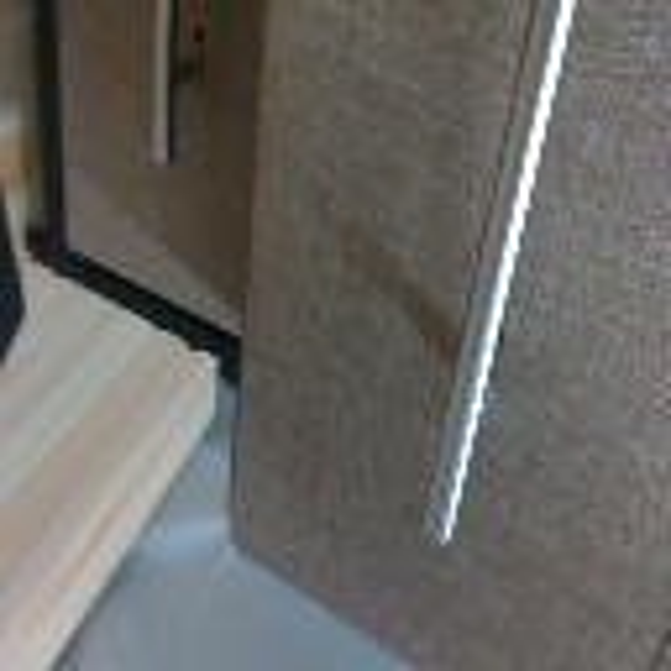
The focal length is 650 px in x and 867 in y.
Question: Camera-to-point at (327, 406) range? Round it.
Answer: 28 centimeters or so.

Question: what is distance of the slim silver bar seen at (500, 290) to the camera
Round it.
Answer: About 20 centimeters.

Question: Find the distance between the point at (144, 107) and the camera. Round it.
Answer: I'd say 42 centimeters.

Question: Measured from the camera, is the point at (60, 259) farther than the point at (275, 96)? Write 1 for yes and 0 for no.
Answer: 1

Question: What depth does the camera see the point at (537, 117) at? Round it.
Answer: Looks like 18 centimeters.

